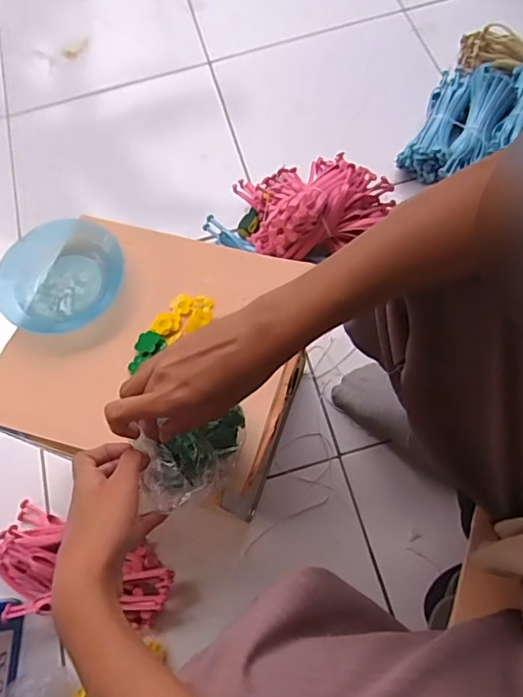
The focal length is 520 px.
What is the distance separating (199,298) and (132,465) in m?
0.220

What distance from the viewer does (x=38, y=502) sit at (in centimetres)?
71.3

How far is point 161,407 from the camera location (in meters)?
0.347

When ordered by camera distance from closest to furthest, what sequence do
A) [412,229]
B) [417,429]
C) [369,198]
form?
[412,229] → [417,429] → [369,198]

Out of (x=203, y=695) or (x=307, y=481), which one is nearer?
(x=203, y=695)

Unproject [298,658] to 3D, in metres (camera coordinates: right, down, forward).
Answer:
(0.023, 0.189, 0.312)

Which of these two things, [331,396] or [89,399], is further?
[331,396]

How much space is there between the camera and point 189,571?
0.656 meters

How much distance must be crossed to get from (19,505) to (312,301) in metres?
0.557

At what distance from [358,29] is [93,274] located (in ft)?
2.481

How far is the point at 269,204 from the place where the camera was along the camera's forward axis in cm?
79.8

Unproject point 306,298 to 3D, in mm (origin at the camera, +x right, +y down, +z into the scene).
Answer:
(30, -32, 347)

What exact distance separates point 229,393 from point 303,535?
1.248 ft

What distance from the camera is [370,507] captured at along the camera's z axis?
66.6cm

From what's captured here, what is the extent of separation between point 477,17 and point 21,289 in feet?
3.351

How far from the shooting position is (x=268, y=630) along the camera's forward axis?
31.4 cm

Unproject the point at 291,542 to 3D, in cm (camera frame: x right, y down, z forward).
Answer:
(3.9, 25.0, 66.3)

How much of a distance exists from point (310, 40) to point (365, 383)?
703 mm

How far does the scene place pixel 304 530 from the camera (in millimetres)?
664

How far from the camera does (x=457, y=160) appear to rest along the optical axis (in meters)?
0.785

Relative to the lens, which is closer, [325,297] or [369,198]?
[325,297]

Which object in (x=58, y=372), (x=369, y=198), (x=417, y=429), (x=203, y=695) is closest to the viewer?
(x=203, y=695)

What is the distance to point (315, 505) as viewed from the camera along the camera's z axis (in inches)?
26.43
